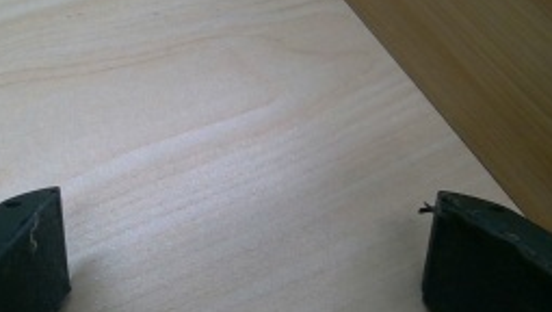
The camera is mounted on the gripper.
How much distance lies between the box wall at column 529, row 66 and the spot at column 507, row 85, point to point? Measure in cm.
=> Estimated: 0.7 cm.
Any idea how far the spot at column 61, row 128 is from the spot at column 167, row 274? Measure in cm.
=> approx 4.9 cm
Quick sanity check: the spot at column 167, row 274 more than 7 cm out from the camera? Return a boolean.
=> true
